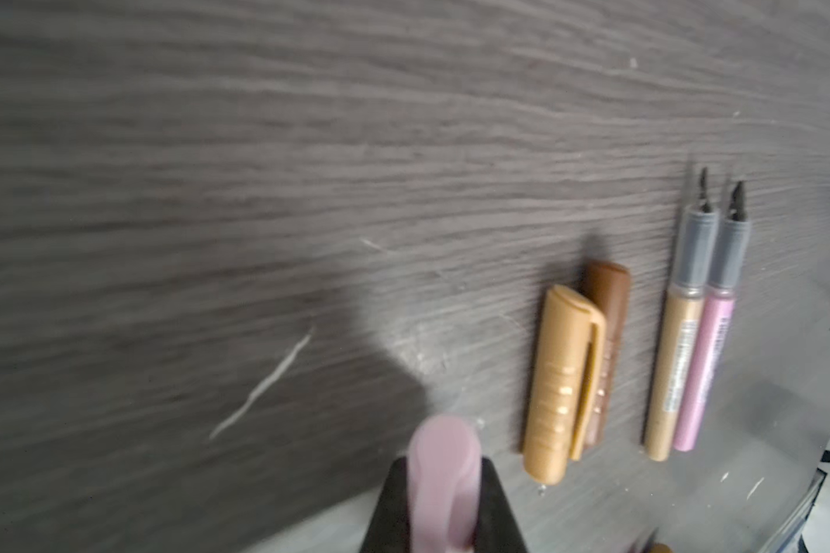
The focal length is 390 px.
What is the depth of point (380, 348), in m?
0.086
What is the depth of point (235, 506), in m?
0.078
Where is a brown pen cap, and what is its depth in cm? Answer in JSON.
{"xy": [605, 289], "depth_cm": 11.0}
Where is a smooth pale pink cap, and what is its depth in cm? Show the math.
Position in the image: (442, 513)
Opposite edges: (409, 520), (476, 520)
Apparent size = 476 − 409 = 67 px
Actual size ≈ 1.1 cm
Depth = focal length × actual size / apparent size = 390 × 1.1 / 67 = 6.4 cm
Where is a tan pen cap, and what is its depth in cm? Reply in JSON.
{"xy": [570, 338], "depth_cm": 10.5}
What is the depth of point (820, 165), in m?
0.203
